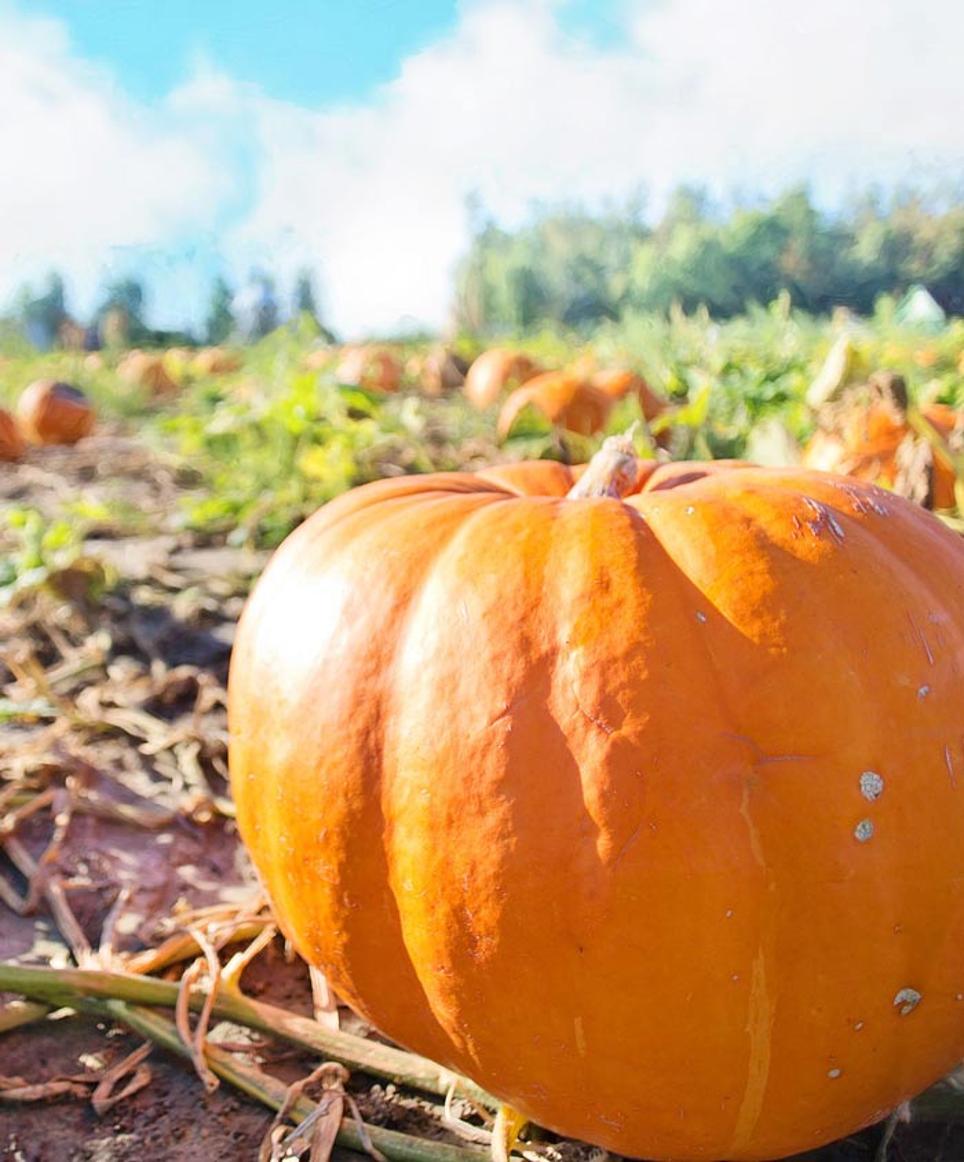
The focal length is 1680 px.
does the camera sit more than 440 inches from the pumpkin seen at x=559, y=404 No.
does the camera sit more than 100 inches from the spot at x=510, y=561 No.
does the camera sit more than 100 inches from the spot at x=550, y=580 No.
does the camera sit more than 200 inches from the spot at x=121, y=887 No.
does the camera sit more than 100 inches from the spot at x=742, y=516 No.
